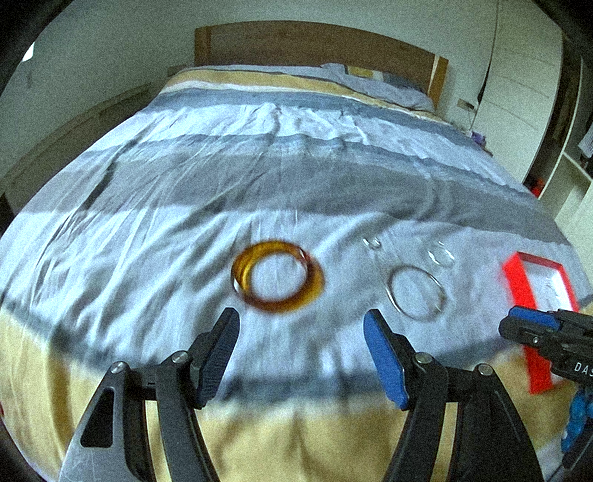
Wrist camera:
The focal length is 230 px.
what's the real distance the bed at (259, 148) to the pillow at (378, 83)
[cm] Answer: 126.1
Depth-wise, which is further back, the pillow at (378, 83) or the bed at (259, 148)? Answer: pillow
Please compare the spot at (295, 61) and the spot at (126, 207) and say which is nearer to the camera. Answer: spot at (126, 207)
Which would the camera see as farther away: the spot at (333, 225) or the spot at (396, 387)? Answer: spot at (333, 225)
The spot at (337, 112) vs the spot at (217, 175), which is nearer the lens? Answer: spot at (217, 175)
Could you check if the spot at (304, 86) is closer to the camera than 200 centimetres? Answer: Yep.
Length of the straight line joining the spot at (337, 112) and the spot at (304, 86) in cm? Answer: 47.8
